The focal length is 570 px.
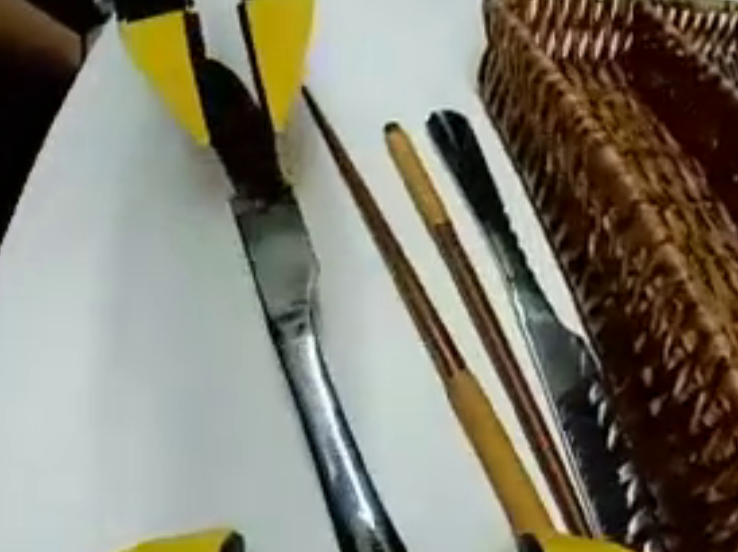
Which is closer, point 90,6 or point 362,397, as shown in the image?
point 362,397

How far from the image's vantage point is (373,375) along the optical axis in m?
0.168

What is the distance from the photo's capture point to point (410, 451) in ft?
0.500

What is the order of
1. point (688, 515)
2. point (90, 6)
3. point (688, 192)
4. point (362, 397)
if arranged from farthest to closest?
point (90, 6) → point (688, 192) → point (362, 397) → point (688, 515)

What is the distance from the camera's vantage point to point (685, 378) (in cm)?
12.3

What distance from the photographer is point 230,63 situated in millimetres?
293

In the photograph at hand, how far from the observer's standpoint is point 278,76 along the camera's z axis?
0.165 m

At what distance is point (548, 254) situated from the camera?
19.8 centimetres

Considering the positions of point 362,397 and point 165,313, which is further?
point 165,313

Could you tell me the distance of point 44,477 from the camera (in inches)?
5.73

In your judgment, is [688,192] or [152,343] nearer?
[152,343]

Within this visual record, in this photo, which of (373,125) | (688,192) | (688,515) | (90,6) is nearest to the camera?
(688,515)

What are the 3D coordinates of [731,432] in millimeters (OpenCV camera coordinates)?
(80, 34, 104)

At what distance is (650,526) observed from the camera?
13.2cm

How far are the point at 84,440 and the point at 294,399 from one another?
0.223 ft

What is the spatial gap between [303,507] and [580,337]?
0.101 m

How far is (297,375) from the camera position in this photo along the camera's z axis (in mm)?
165

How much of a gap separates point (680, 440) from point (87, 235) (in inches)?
8.61

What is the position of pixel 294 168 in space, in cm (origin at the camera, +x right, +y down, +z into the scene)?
(-3.1, -4.5, 23.1)

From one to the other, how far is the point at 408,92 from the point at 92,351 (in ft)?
0.604

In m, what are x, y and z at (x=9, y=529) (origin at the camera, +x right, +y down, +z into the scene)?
(-0.109, 0.076, 0.134)
